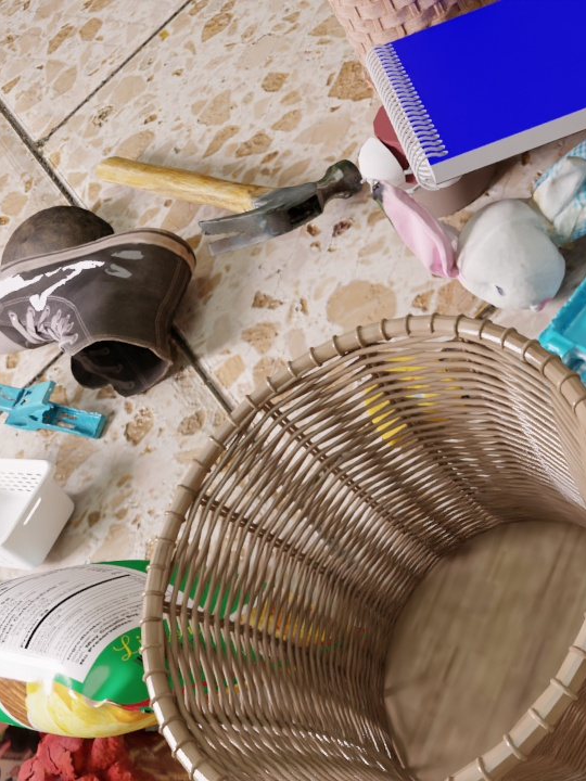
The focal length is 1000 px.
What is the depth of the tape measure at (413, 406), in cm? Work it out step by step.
Edges: (362, 397), (462, 397)
Physical size: about 6.8 cm
Size in the image = 462 - 362 = 100 px
Distance from the camera = focal length * physical size / size in the image = 1000 * 6.8 / 100 = 68.0 cm
